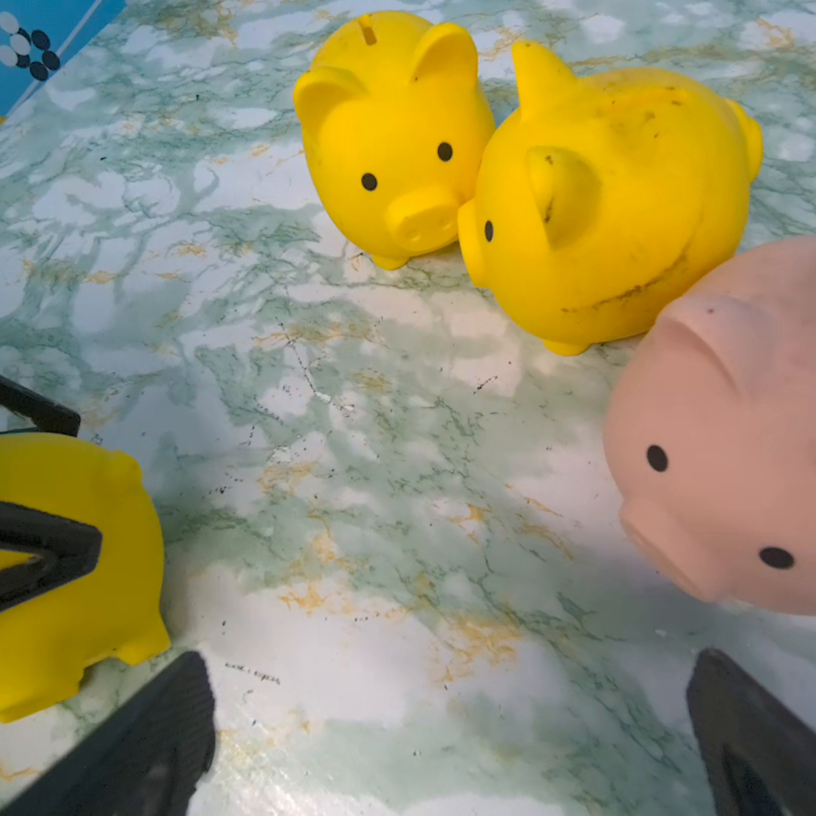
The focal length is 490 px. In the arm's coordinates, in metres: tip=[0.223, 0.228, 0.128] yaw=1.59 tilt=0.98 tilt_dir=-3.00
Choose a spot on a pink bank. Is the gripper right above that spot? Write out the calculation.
Pink bank: pixel (811, 425)
Where the gripper would land: (490, 685)
Gap right in the picture ≈ 0.089 m
Gap up in the picture ≈ 0.052 m
Picture right, in the arm's axes = (cos(yaw), sin(yaw)) = (cos(1.59), sin(1.59)) = (-0.019, 1.000)
Picture up, in the arm's axes = (-sin(yaw), cos(yaw)) = (-1.000, -0.019)
Move = gap right · picture right + gap up · picture up = 0.089 · (-0.019, 1.000) + 0.052 · (-1.000, -0.019) = (-0.054, 0.088) m
Target = tip + move = (0.223, 0.228) + (-0.054, 0.088) = (0.169, 0.316) m
Length of the move = √((-0.054)² + 0.088²) = 0.103 m
Lined up (within 0.02 m)? 0.103 ≥ 0.02, so no
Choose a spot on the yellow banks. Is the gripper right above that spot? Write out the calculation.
Yellow banks: pixel (391, 134)
Where the gripper would land: (490, 685)
Gap right in the picture ≈ -0.028 m
Gap up in the picture ≈ 0.199 m
Picture right, in the arm's axes = (cos(yaw), sin(yaw)) = (cos(1.59), sin(1.59)) = (-0.019, 1.000)
Picture up, in the arm's axes = (-sin(yaw), cos(yaw)) = (-1.000, -0.019)
Move = gap right · picture right + gap up · picture up = -0.028 · (-0.019, 1.000) + 0.199 · (-1.000, -0.019) = (-0.198, -0.032) m
Target = tip + move = (0.223, 0.228) + (-0.198, -0.032) = (0.025, 0.196) m
Length of the move = √((-0.198)² + (-0.032)²) = 0.201 m
Lined up (within 0.02 m)? 0.201 ≥ 0.02, so no
